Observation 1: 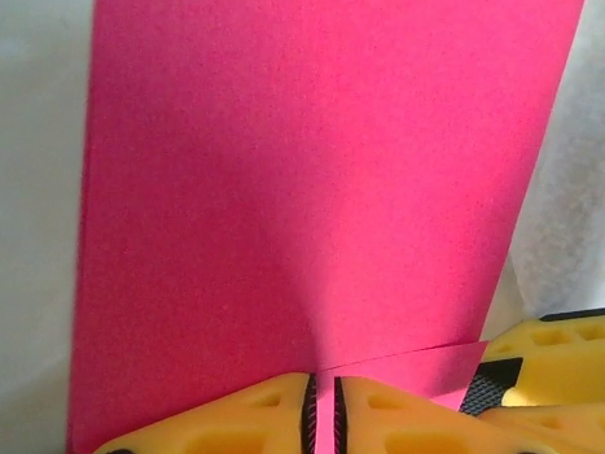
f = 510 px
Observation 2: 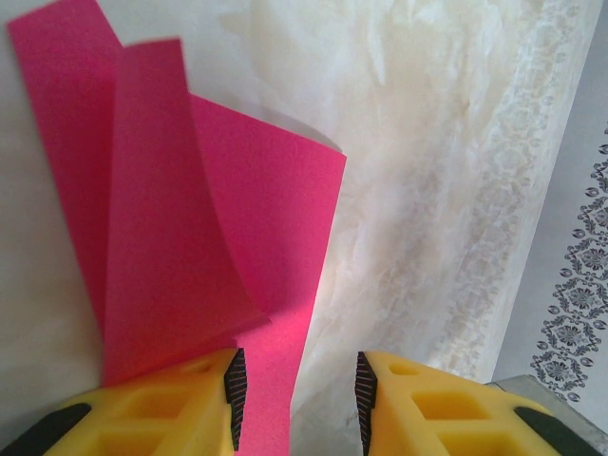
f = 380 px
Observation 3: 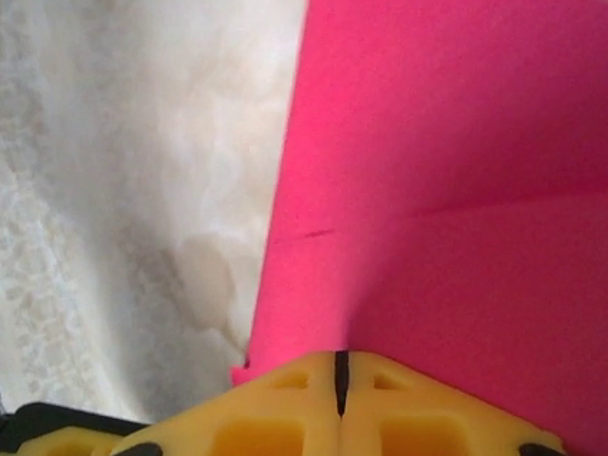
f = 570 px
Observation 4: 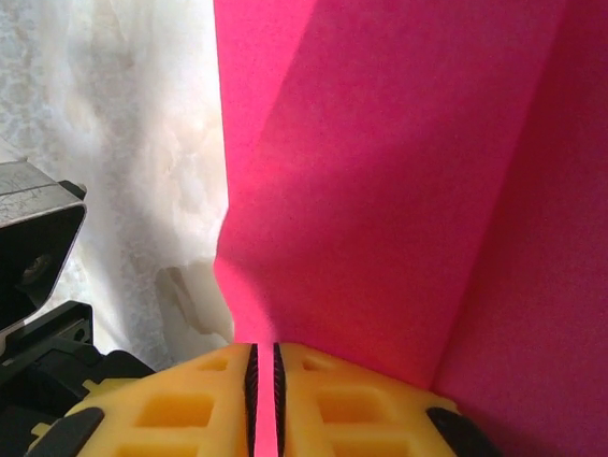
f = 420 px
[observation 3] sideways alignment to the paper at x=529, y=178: Right: 2.0 cm
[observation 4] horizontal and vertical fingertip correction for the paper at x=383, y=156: Right: 1.8 cm and up: 5.1 cm
